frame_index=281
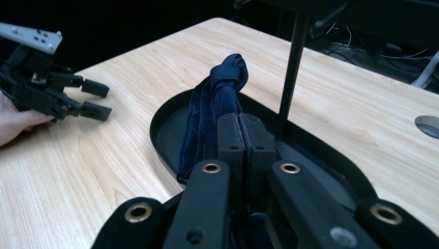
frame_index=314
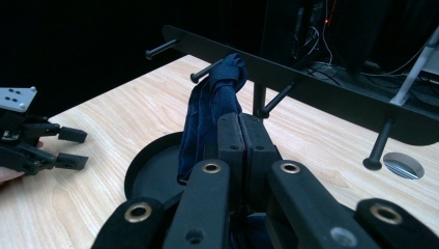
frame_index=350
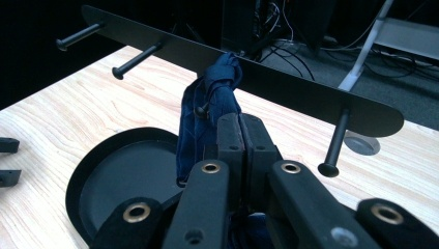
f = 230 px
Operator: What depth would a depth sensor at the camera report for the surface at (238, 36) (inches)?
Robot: 56.2
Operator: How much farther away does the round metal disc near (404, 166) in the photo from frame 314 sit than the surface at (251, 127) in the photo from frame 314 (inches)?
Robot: 9.4
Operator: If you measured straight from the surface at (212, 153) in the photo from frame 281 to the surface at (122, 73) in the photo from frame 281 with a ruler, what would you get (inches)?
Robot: 17.2
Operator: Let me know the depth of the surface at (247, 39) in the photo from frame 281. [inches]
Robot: 21.1
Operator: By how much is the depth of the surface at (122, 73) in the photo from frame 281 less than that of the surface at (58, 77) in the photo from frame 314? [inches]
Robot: 13.2
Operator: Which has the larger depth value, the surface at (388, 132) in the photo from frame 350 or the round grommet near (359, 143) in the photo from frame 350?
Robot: round grommet near (359, 143) in the photo from frame 350
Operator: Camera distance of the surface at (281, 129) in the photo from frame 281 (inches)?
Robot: 11.5
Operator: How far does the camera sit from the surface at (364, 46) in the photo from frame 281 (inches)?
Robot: 58.8
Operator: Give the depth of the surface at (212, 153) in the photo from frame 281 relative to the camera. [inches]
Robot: 3.4
